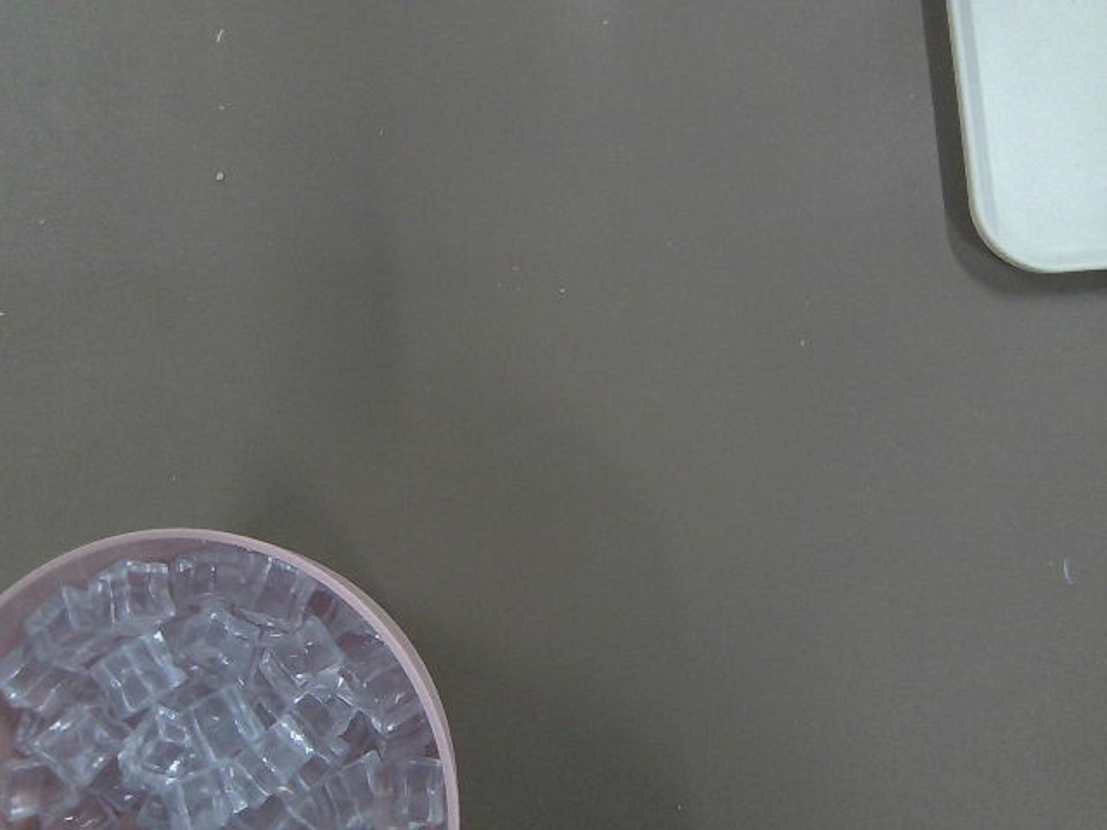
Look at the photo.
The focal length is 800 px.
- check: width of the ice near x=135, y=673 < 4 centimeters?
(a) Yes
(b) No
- a
